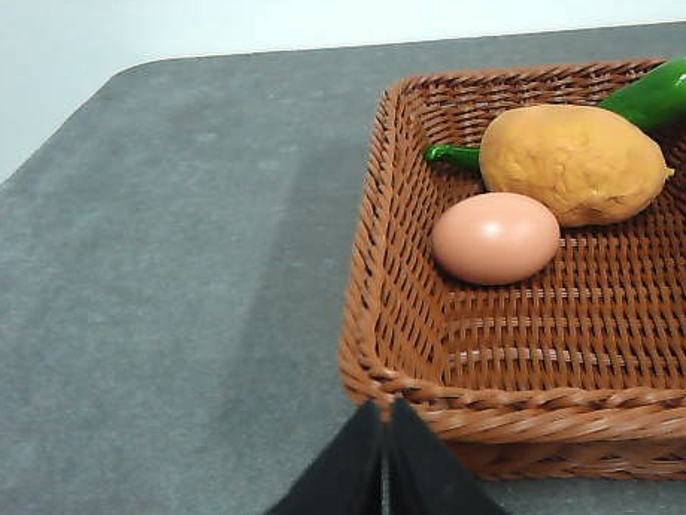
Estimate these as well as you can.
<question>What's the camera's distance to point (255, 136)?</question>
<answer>53.6 centimetres or so.</answer>
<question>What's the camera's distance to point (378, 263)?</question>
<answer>25.7 centimetres or so.</answer>
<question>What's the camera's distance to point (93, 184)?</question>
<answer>49.2 centimetres or so.</answer>
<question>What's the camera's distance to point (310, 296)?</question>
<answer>35.2 centimetres or so.</answer>
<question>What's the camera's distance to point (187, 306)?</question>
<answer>35.6 centimetres or so.</answer>
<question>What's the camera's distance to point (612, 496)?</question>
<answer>23.4 centimetres or so.</answer>
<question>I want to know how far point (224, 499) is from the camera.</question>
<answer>Roughly 25.4 centimetres.</answer>
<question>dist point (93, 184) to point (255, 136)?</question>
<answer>Roughly 12.4 centimetres.</answer>
